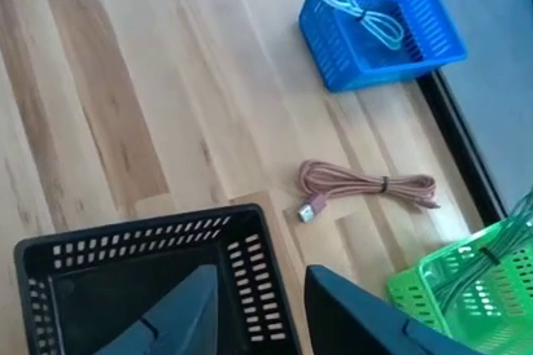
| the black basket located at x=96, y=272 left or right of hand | Left. |
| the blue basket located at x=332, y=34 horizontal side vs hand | Right. |
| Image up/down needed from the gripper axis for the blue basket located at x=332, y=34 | Up. |
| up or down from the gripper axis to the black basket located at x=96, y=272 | Down. |
